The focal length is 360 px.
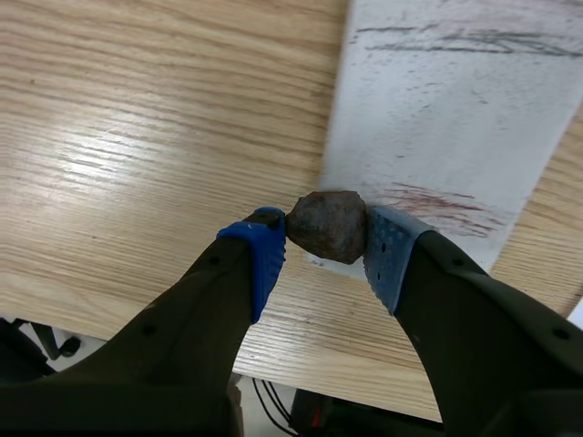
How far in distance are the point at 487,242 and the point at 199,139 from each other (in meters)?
0.10

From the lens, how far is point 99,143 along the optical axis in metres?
0.13

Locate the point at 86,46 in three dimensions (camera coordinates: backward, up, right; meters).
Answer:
(-0.116, 0.059, -0.068)

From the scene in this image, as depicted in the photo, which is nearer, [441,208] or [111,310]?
[441,208]

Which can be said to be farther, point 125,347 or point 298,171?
point 298,171

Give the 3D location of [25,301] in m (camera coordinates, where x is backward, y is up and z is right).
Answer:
(-0.192, -0.042, -0.146)

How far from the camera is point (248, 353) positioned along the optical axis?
0.597 feet

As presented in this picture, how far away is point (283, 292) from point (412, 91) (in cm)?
9.6

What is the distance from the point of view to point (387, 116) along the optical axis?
0.340 feet

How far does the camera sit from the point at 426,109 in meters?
0.10

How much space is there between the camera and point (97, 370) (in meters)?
0.07

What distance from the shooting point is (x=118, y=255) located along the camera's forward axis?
0.16 meters

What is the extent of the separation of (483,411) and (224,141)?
0.359 feet

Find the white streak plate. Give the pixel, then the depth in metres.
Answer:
(437, 119), 0.103 metres

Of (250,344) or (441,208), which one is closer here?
(441,208)

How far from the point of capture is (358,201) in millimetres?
132

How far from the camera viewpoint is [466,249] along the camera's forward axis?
0.12 meters

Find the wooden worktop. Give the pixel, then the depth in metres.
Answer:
(156, 137), 0.129 metres

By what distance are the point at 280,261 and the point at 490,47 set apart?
0.315 feet

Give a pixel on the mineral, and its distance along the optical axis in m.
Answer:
(328,225), 0.133 m
